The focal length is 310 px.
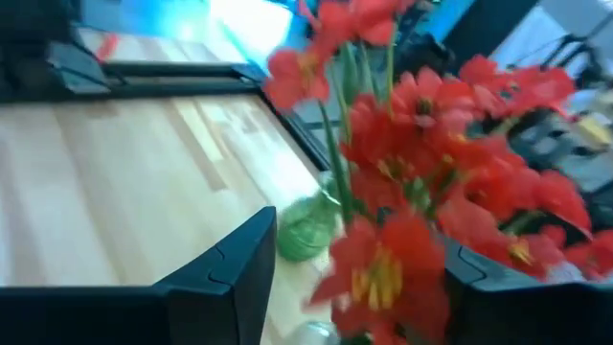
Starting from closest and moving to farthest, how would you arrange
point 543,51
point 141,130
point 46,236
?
point 46,236 → point 141,130 → point 543,51

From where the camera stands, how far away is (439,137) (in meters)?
0.116

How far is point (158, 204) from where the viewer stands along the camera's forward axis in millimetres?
390

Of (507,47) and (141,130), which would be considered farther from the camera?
(507,47)

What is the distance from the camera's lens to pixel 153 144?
1.478ft

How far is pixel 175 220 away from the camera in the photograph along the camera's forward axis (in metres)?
0.386

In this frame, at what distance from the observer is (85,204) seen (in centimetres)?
35.1

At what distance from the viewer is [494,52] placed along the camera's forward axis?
3.886 metres

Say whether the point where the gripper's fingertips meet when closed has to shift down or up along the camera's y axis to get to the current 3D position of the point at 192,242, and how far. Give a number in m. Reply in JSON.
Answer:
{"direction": "down", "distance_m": 0.070}

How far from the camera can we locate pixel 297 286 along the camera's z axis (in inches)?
15.82

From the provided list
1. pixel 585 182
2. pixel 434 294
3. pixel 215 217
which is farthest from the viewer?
pixel 585 182

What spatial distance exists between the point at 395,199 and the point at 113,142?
42.9 cm

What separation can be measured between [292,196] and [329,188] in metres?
0.163

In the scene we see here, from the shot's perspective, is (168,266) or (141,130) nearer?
(168,266)

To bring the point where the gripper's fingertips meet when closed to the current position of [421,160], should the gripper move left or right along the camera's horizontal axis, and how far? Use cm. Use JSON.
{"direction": "right", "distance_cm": 3.3}

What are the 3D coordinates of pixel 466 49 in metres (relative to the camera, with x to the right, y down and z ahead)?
(2.158, -1.603, 4.113)

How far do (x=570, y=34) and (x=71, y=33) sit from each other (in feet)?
14.760

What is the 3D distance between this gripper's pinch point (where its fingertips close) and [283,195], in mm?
390

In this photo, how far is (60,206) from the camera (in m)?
0.338

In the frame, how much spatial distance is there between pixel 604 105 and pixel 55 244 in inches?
130.67

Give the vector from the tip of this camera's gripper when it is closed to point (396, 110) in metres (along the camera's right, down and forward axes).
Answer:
(0.024, -0.041, 0.010)

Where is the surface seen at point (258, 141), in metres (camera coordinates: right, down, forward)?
(-0.083, -0.051, 0.556)

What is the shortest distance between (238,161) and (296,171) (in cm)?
10.3

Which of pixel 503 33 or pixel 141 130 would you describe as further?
pixel 503 33

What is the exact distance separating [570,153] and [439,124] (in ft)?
9.819

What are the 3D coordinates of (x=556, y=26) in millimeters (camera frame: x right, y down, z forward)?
(2790, -1585, 3409)

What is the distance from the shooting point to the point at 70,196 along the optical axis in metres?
0.349
